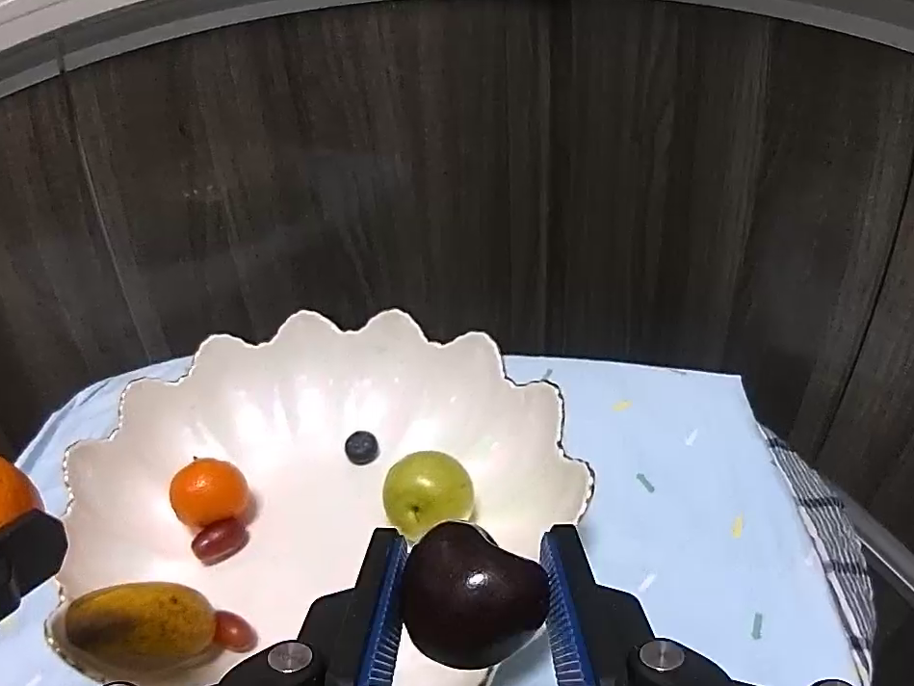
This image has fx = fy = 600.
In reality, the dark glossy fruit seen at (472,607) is 2.6 centimetres wide.
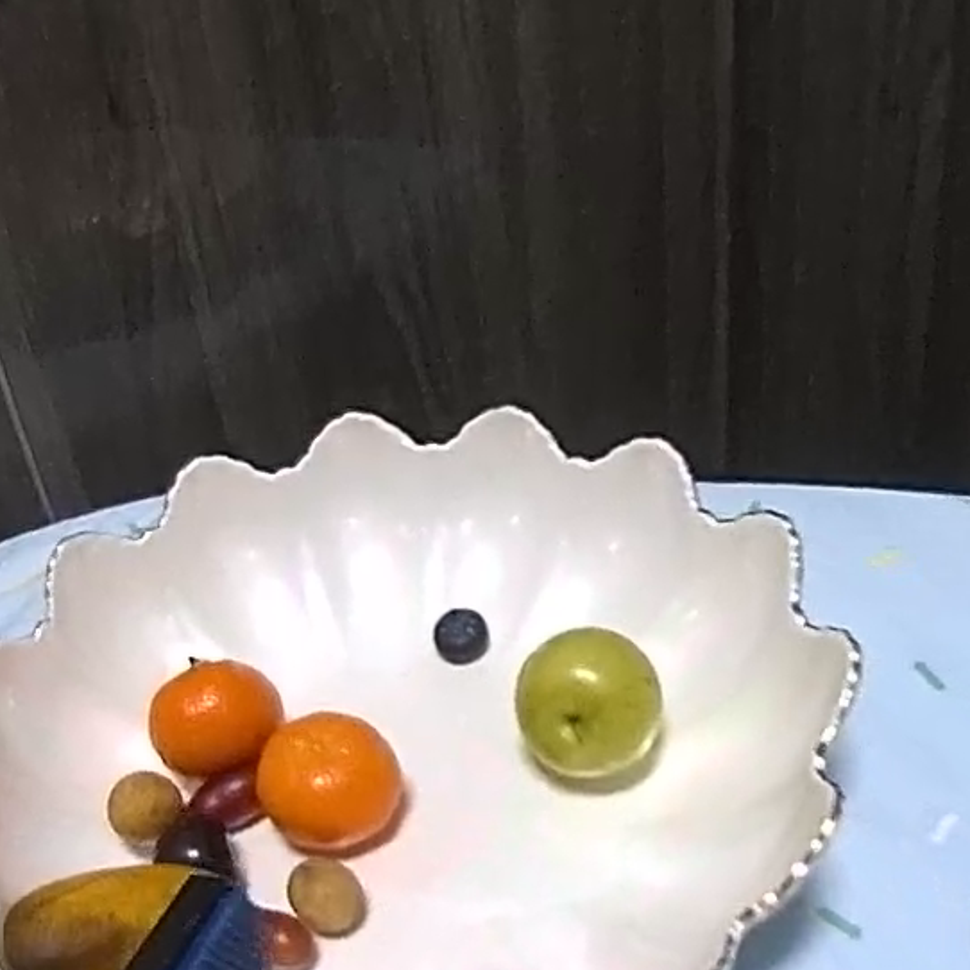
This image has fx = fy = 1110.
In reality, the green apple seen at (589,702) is 4.7 centimetres wide.
